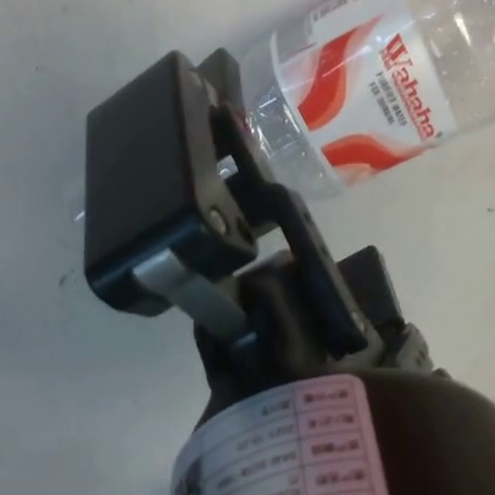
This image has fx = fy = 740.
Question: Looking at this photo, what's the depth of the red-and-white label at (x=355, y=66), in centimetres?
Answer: Approx. 25.4 centimetres

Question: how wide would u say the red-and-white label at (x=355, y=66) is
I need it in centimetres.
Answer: Approx. 4.8 centimetres

